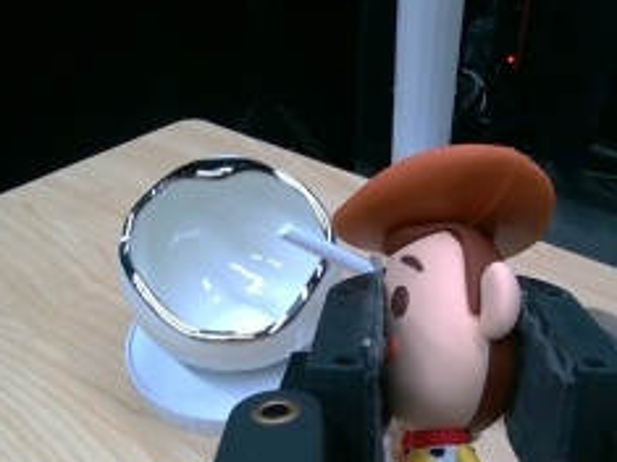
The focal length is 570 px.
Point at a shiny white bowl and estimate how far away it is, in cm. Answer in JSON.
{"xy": [227, 287], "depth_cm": 39.6}
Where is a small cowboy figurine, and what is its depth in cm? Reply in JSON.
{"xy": [450, 211], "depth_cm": 10.4}
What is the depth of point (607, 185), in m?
1.906
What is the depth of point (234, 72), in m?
1.457
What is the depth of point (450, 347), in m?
0.094
